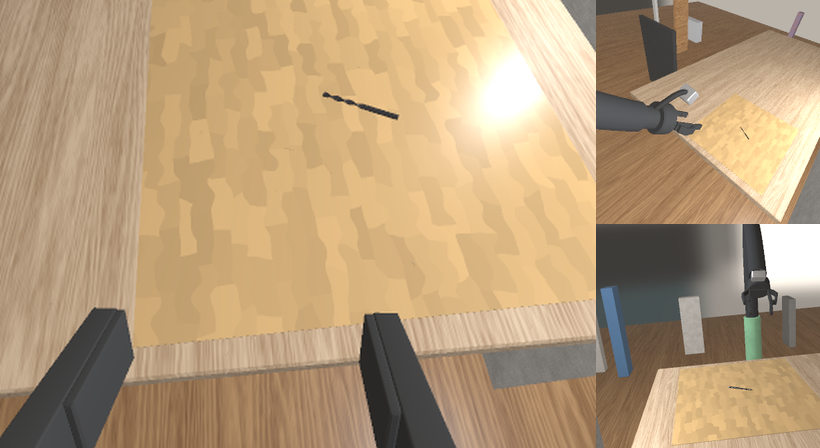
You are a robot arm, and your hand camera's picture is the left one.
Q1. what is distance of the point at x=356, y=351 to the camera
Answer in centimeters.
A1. ~26.3 centimeters.

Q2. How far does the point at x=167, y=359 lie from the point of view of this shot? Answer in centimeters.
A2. ~24.9 centimeters.

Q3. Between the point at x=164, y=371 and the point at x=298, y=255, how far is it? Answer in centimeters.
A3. ~11.2 centimeters.

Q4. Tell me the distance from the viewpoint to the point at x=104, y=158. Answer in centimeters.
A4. ~30.3 centimeters.

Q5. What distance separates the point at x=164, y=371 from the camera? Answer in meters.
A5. ~0.245 meters.

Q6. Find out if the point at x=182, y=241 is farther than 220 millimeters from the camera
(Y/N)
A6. Y.

